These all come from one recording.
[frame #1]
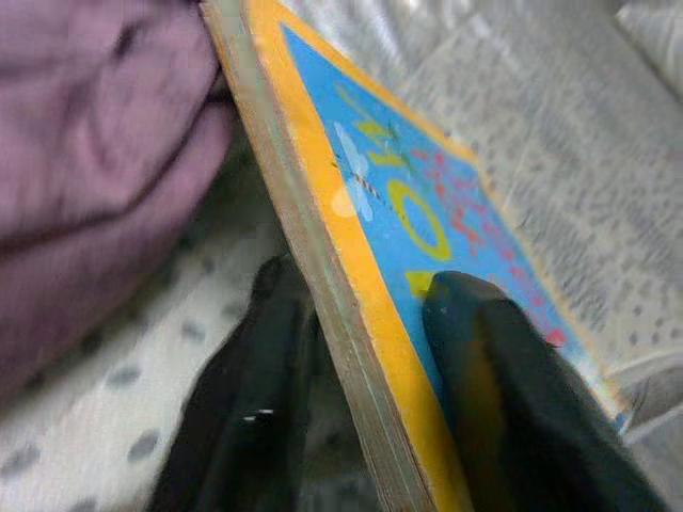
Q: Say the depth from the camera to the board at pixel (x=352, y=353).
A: 0.082 meters.
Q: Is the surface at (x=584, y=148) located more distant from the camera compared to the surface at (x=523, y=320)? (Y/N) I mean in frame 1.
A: Y.
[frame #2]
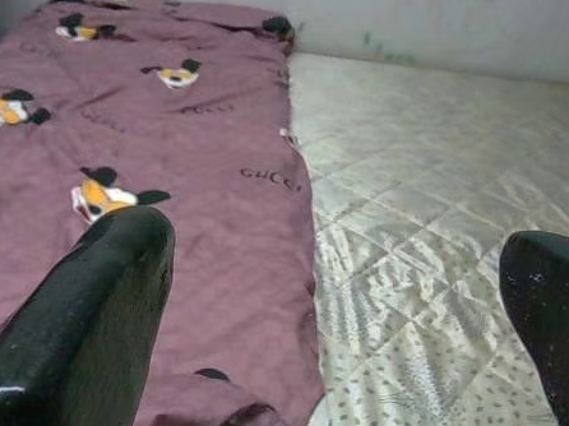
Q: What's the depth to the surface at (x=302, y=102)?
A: 1.144 meters.
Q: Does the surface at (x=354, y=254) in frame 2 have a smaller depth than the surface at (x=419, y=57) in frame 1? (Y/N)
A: N.
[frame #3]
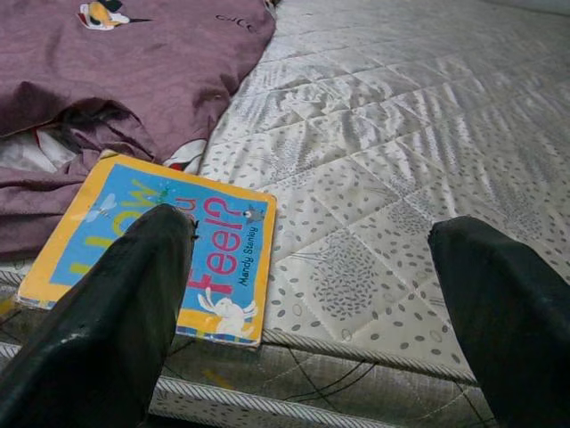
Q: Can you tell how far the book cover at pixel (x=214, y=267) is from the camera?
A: 0.336 meters.
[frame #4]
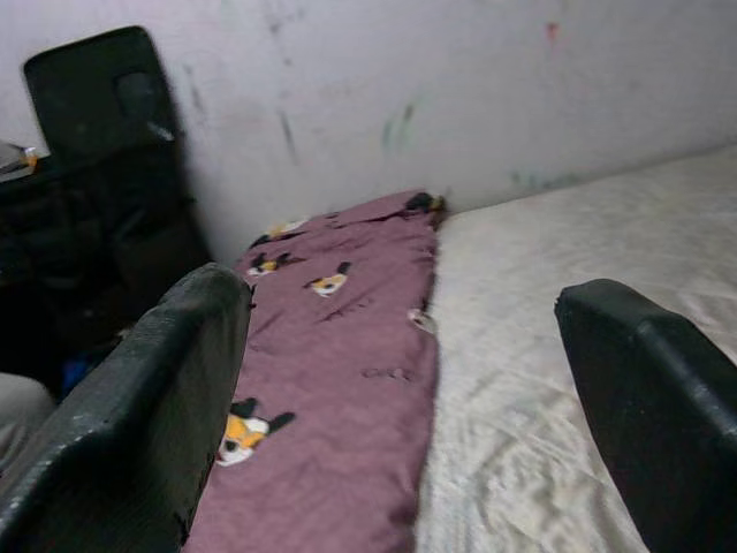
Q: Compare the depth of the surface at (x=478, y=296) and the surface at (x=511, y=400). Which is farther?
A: The surface at (x=478, y=296).
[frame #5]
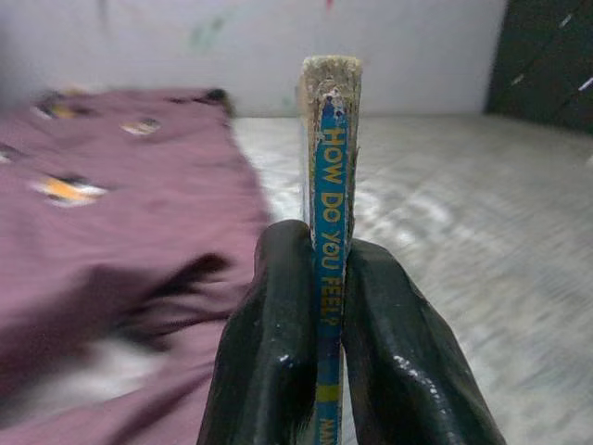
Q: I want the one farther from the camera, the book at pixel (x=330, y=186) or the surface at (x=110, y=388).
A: The surface at (x=110, y=388).
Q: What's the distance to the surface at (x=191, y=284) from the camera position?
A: 0.252 meters.
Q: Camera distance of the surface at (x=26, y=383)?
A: 0.198 meters.
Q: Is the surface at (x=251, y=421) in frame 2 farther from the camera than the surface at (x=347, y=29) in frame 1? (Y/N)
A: Y.
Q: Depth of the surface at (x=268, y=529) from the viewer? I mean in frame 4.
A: 0.532 meters.
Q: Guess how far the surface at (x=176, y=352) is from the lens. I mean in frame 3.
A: 0.320 meters.
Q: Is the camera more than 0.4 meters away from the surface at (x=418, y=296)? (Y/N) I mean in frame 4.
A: Y.
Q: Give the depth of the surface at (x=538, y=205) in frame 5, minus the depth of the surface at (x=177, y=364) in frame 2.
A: 0.117 meters.
